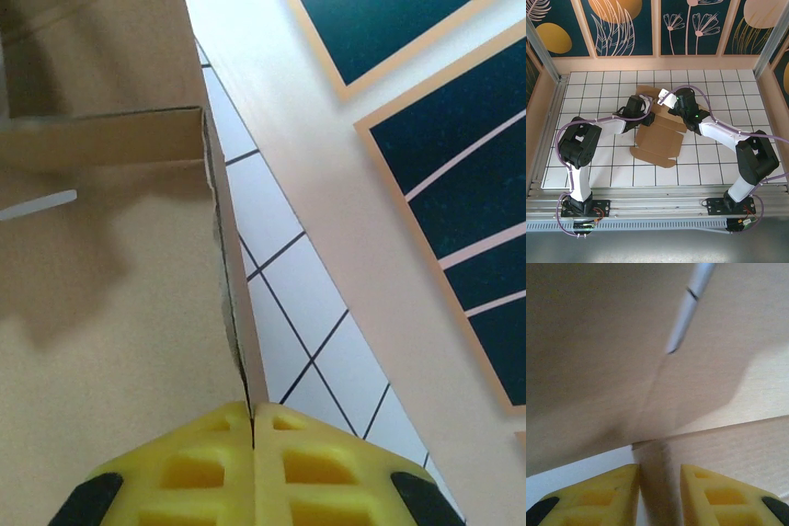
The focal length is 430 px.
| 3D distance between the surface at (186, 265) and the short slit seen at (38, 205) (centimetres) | 6 |
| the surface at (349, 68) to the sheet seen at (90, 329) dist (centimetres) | 33 |
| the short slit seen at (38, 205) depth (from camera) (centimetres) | 16 |
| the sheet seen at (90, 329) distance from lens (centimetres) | 16 |
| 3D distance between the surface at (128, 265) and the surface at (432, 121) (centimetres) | 31 |
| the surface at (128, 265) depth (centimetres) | 16 |
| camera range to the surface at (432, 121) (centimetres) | 37 |
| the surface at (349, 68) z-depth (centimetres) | 38 |
